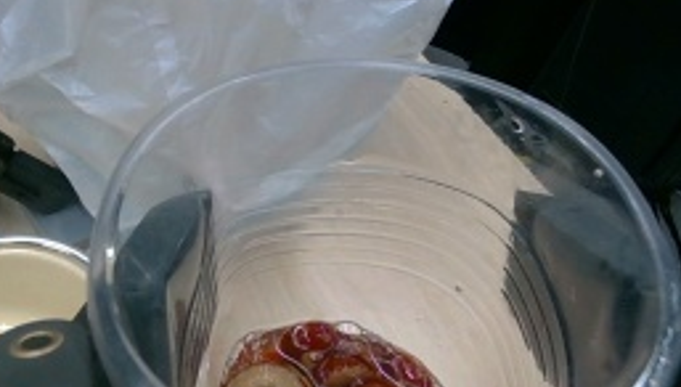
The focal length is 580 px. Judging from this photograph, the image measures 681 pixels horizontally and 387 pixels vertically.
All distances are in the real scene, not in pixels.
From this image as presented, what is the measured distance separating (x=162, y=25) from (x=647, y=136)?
1659 millimetres

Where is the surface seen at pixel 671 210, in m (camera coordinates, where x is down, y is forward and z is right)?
(0.052, 1.765, 0.988)

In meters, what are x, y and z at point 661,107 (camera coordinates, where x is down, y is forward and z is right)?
(-0.227, 1.559, 0.845)

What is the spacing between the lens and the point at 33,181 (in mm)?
324

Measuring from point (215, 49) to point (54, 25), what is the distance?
7.1 centimetres

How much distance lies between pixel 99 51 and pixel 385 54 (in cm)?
12.8

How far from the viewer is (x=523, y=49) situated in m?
1.685

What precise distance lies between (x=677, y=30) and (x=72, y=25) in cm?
157.5

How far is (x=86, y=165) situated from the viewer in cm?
28.7

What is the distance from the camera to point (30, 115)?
271mm

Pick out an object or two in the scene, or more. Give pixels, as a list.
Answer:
- clear cup [388, 276]

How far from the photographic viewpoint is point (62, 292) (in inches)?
7.43

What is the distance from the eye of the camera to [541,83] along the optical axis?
68.79 inches

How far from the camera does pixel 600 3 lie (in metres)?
1.539

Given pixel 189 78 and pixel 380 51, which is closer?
pixel 189 78

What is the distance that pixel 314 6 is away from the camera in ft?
0.828

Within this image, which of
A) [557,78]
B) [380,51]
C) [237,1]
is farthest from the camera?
[557,78]

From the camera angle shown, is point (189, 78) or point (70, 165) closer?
point (189, 78)
